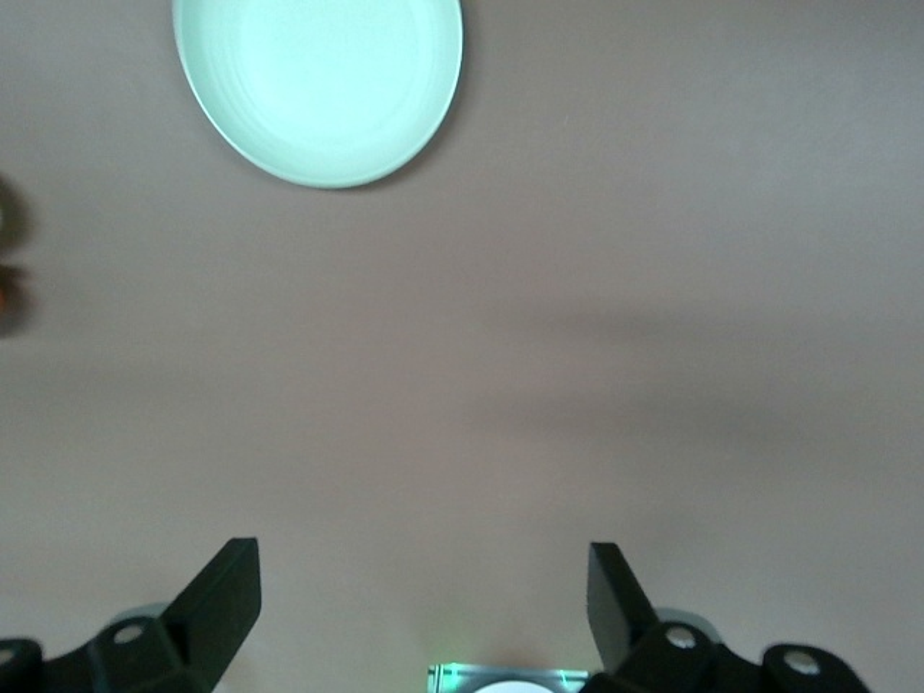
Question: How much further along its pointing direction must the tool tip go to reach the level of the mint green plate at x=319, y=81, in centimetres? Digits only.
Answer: 34.0

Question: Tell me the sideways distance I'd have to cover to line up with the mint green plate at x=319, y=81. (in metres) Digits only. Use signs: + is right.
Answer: -0.110

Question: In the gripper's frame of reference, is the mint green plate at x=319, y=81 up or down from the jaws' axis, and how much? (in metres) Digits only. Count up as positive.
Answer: 0.249

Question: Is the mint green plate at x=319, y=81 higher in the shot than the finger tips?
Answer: yes

